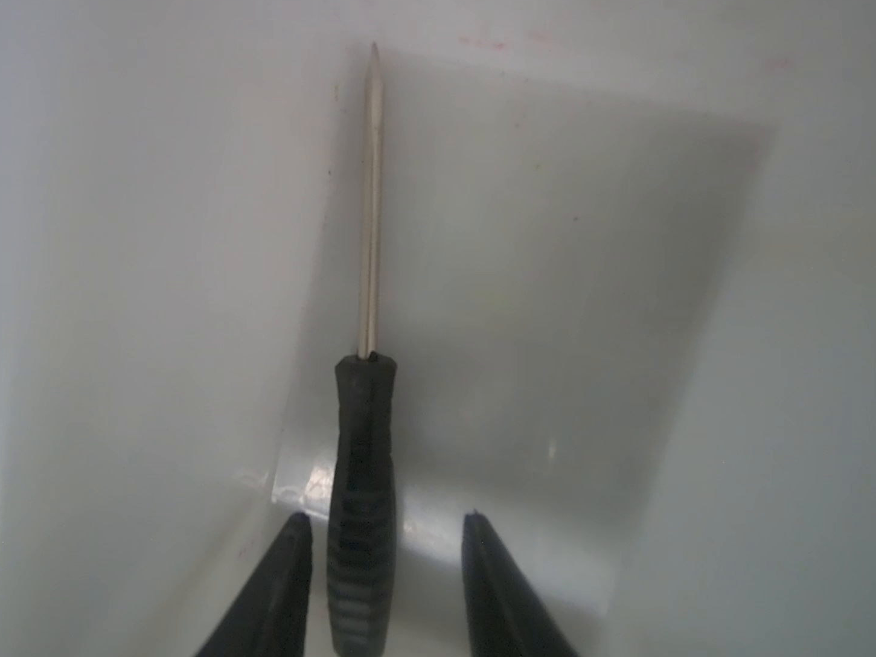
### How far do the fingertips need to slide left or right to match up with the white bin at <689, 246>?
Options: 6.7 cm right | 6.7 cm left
6.7 cm right

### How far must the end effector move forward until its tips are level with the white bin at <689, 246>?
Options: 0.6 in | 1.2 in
1.2 in

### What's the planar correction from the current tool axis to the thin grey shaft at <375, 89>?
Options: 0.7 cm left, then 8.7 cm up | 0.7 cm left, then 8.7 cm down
0.7 cm left, then 8.7 cm up

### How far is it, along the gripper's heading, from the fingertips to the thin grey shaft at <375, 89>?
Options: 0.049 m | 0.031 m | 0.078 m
0.049 m

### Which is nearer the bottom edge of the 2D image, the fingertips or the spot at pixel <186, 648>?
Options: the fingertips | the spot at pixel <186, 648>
the spot at pixel <186, 648>

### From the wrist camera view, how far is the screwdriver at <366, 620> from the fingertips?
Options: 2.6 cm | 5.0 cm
2.6 cm

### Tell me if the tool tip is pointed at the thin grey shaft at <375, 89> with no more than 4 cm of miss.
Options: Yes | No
No

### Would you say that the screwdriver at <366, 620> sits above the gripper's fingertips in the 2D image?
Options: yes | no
no

